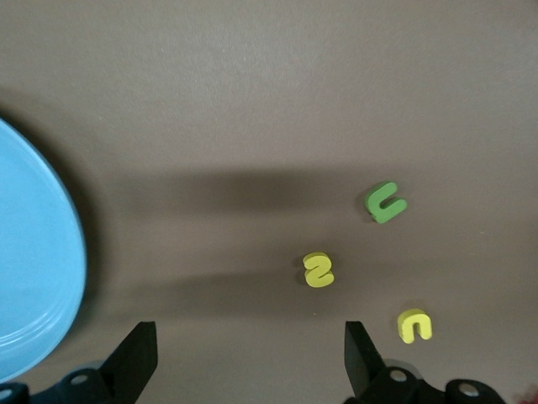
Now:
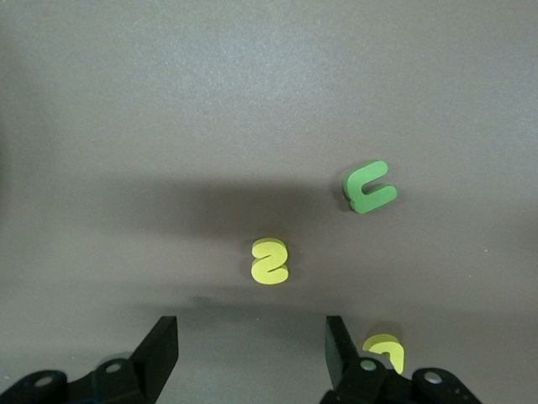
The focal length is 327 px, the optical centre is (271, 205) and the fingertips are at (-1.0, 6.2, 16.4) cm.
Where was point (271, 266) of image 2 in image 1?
[320, 273]
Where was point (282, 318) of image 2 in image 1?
[334, 311]
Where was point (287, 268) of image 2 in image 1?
[332, 272]
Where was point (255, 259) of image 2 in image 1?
[307, 270]
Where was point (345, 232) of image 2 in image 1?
[372, 238]
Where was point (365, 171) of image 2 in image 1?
[380, 191]
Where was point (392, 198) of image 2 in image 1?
[403, 208]
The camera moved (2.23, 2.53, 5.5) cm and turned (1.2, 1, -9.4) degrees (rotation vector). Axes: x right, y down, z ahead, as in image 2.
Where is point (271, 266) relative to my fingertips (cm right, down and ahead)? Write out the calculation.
Same point in image 1: (320, 273)
Lens distortion: small
With the camera's turn undone = (320, 273) rotated by (-1.2, -1, 9.4) degrees = (302, 287)
Shift in x = 302 − 271 = 31 px
Pixels from centre = 302 − 271 = 31 px
Depth = (focal length × move right − pixels from centre × move ahead) ÷ shift = (327 × 2.23 − 31 × 5.5) ÷ 31 = (729.21 − 170.5) ÷ 31 = 558.71 ÷ 31 = 18.0 cm
Right of the camera = (x − centre x) × depth ÷ focal length = (271 − 271) × 18.0 ÷ 327 = 0.0 cm
Down from the camera = (y − centre y) × depth ÷ focal length = (266 − 205) × 18.0 ÷ 327 = 3.4 cm
Offset = (right, down, depth) − fingertips = (0.0, 3.4, 18.0) − (-1.0, 6.2, 16.4) = (1.0, -2.8, 1.6) cm
Would closing now pinch that exact spot? no
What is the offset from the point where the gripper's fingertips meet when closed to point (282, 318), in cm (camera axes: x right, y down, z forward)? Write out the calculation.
Same point in image 1: (334, 311)
Lens distortion: small
With the camera's turn undone = (334, 311) rotated by (-1.2, -1, 9.4) degrees = (310, 327)
Shift in x = 310 − 282 = 28 px
Pixels from centre = 310 − 271 = 39 px
Depth = (focal length × move right − pixels from centre × move ahead) ÷ shift = (327 × 2.23 − 39 × 5.5) ÷ 28 = (729.21 − 214.5) ÷ 28 = 514.71 ÷ 28 = 18.4 cm
Right of the camera = (x − centre x) × depth ÷ focal length = (282 − 271) × 18.4 ÷ 327 = 0.6 cm
Down from the camera = (y − centre y) × depth ÷ focal length = (318 − 205) × 18.4 ÷ 327 = 6.4 cm
Offset = (right, down, depth) − fingertips = (0.6, 6.4, 18.4) − (-1.0, 6.2, 16.4) = (1.6, 0.2, 2.0) cm
Would closing now pinch that exact spot? no
